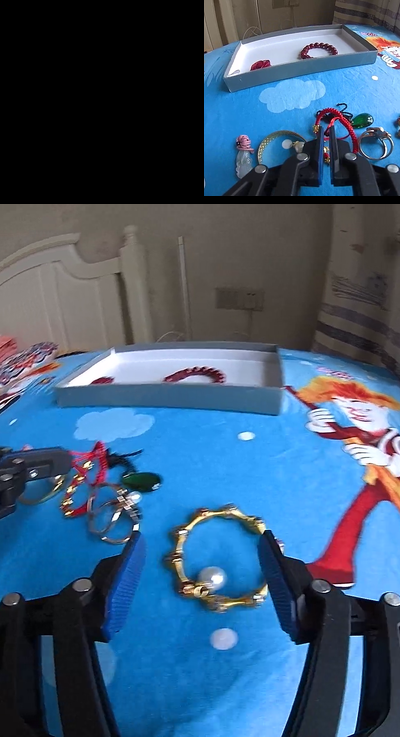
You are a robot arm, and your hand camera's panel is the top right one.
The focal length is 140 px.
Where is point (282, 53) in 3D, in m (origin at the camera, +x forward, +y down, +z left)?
(0.293, -0.099, 0.046)

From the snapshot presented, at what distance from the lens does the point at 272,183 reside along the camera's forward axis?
0.068 metres

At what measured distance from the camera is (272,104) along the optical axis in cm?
19.5

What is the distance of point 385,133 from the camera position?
122 millimetres

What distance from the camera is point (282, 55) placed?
28.6 centimetres

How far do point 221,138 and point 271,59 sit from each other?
7.41 inches

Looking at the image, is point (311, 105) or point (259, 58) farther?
point (259, 58)

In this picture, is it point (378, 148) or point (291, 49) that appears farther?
point (291, 49)

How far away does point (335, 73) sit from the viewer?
0.757 ft

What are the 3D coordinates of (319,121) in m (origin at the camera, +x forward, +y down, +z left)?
(0.164, 0.029, -0.021)

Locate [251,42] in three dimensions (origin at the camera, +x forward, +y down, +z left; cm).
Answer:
(32.4, -14.6, 14.0)

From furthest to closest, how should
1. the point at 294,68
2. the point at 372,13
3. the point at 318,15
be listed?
the point at 318,15 > the point at 372,13 > the point at 294,68

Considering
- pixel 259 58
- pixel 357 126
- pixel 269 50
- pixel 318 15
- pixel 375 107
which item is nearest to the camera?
pixel 357 126

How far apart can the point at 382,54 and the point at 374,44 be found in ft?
0.184

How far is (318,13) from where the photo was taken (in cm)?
81.2

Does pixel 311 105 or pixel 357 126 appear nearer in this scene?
pixel 357 126

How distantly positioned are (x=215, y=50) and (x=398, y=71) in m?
0.518

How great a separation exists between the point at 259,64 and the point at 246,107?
7.8cm

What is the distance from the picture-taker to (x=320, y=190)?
4.42 inches

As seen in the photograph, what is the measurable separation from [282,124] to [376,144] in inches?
4.72

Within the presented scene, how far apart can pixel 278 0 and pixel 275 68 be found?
76.9cm

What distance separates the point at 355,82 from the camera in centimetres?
21.1

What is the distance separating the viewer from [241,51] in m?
0.309
